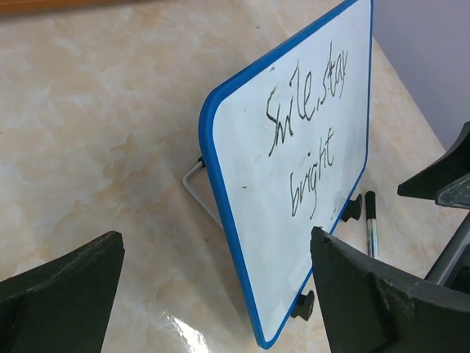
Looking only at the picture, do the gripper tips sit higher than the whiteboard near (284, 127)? no
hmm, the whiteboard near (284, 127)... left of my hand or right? right
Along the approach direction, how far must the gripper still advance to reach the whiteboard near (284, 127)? roughly 87 mm
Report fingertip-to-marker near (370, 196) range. roughly 360 mm
